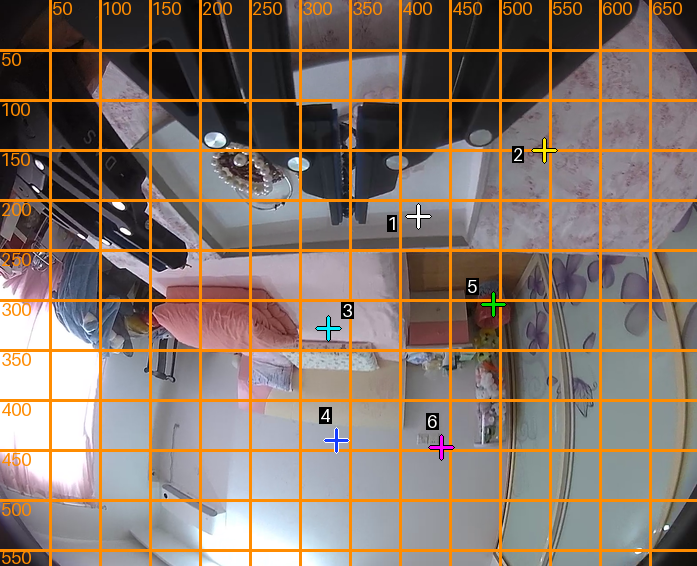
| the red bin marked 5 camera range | 1.7 m |
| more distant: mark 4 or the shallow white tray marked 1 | Mark 4 |
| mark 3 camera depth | 1.6 m |
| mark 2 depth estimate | 0.2 m |
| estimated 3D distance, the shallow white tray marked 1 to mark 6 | 2.1 m |
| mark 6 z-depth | 1.7 m |
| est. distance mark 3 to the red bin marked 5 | 1.1 m |
